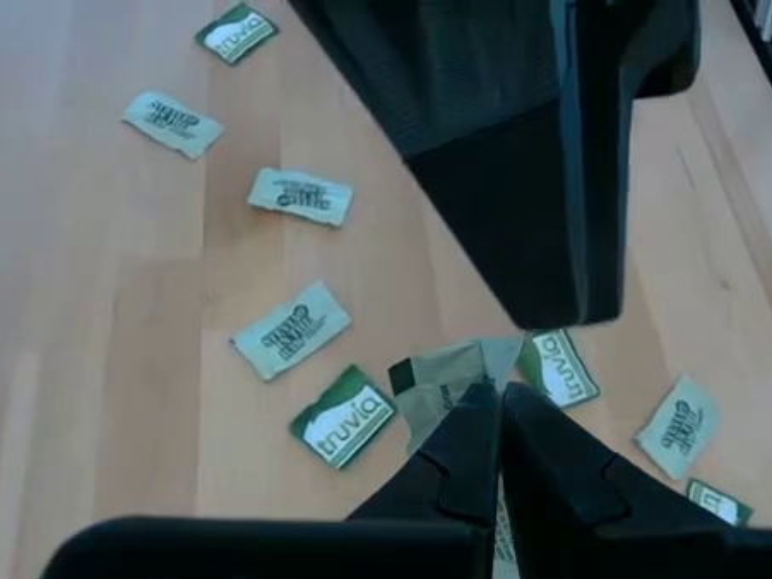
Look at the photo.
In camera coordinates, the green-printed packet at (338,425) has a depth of 30.2 centimetres.
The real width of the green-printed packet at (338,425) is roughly 4.9 centimetres.
